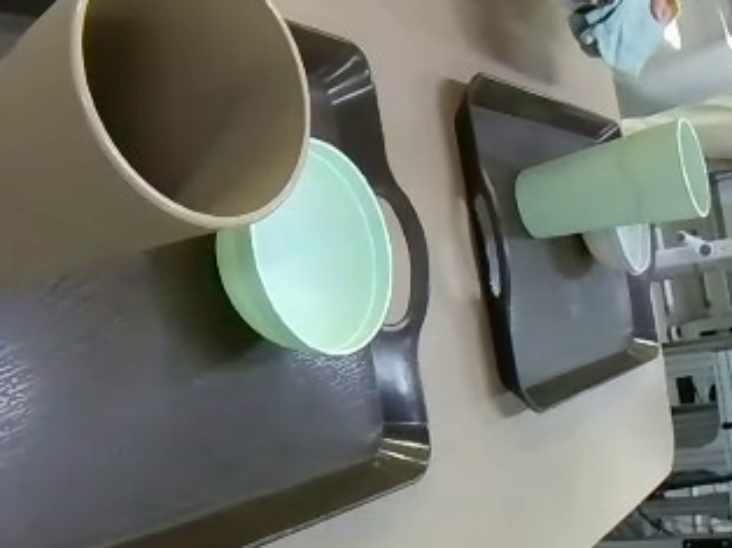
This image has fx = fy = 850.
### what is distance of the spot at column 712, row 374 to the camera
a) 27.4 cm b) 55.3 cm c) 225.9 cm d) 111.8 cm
c) 225.9 cm

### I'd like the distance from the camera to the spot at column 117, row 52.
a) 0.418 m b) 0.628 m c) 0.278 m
c) 0.278 m

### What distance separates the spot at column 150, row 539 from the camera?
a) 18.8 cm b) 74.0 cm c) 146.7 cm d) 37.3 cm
d) 37.3 cm

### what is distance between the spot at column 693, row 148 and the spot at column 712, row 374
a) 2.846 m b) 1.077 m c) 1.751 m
c) 1.751 m

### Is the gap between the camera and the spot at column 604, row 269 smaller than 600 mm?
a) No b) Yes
a) No

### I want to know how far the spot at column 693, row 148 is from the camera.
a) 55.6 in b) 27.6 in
b) 27.6 in

